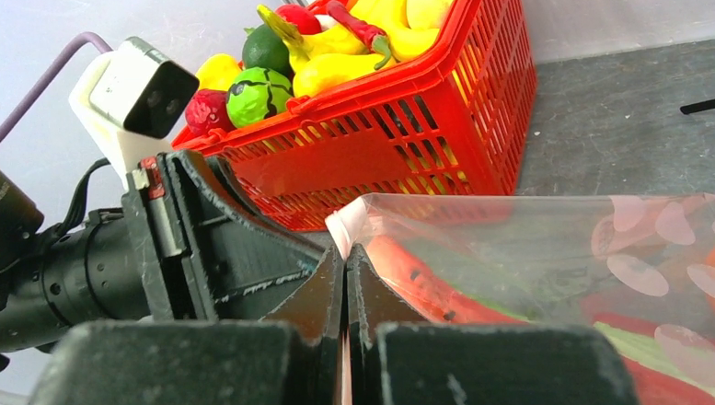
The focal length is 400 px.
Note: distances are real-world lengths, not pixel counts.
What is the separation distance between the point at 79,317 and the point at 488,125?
35.5 cm

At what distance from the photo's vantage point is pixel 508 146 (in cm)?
44.0

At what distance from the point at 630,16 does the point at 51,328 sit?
26.41 inches

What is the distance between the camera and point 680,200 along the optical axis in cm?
36.7

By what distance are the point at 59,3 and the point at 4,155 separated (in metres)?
0.248

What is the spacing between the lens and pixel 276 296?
0.634 feet

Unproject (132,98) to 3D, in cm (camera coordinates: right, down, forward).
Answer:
(-11.2, -5.2, 19.6)

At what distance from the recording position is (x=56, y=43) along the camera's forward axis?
60.9 centimetres

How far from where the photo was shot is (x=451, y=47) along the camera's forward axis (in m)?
0.293

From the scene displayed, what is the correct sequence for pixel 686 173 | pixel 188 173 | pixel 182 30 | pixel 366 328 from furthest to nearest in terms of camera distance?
pixel 182 30, pixel 686 173, pixel 188 173, pixel 366 328

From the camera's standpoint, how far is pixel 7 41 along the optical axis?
573 mm

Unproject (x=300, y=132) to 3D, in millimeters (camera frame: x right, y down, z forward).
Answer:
(-60, -73, 415)

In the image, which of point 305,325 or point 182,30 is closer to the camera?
point 305,325

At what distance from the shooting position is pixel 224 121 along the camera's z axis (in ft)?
1.615

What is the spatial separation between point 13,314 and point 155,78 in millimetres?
143

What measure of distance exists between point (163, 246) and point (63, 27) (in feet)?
2.097

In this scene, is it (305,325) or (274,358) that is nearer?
(274,358)

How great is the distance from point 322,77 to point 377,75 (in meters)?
0.132

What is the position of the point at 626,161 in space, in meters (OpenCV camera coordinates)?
(0.283, -0.043, 0.421)

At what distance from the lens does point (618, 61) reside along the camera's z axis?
0.522 metres

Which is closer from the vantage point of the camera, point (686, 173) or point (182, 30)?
point (686, 173)

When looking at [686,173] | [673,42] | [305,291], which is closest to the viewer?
[305,291]

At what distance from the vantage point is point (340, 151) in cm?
42.1
